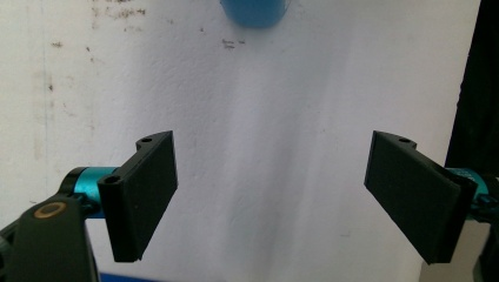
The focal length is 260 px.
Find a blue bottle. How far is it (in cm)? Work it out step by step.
Pixel: (257, 14)
Edges: (226, 14), (283, 14)
Size in pixels = 283 - 226 = 57 px
True size: about 3.7 cm
Depth = focal length * true size / size in pixels = 260 * 3.7 / 57 = 16.9 cm
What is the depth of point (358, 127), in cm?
17.9
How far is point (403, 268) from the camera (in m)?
0.19
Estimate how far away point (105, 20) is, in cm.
18.1
